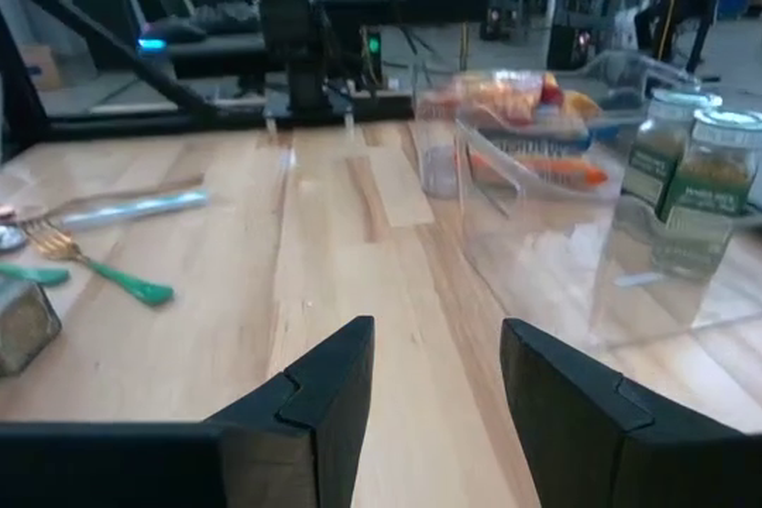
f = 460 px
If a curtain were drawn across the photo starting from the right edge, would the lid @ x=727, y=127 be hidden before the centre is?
Yes.
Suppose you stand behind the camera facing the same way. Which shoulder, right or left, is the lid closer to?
Right.
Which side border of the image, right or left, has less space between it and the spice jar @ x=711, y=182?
Right.
